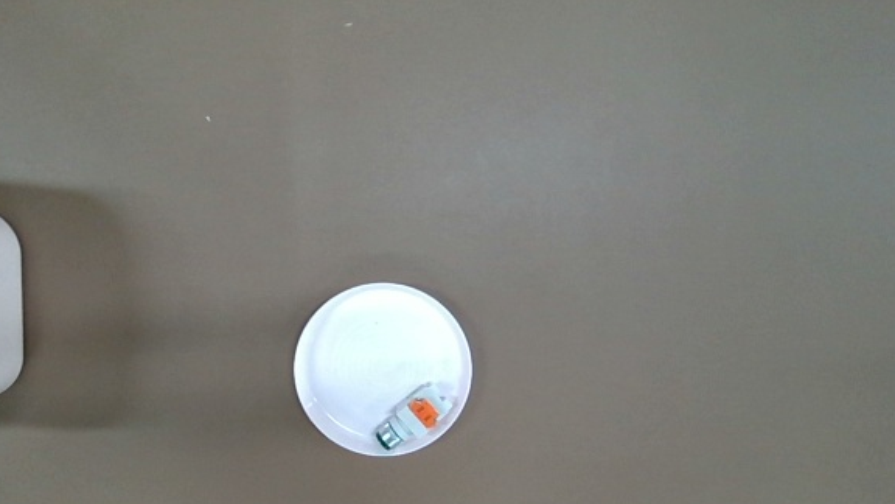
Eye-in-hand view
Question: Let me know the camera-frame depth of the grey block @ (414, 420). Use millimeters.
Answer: 625 millimeters

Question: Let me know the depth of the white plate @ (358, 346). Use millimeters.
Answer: 630 millimeters

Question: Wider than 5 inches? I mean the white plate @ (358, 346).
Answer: yes

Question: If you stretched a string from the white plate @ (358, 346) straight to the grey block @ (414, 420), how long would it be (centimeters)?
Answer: 9.7 centimeters

